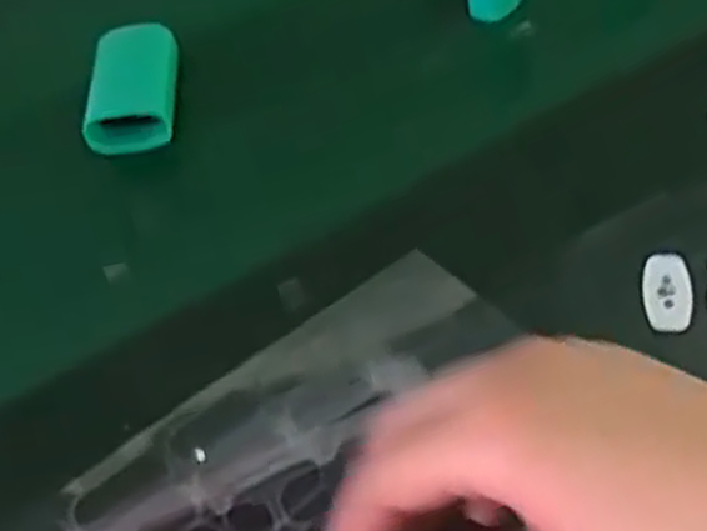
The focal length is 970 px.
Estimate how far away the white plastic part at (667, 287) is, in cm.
34.9
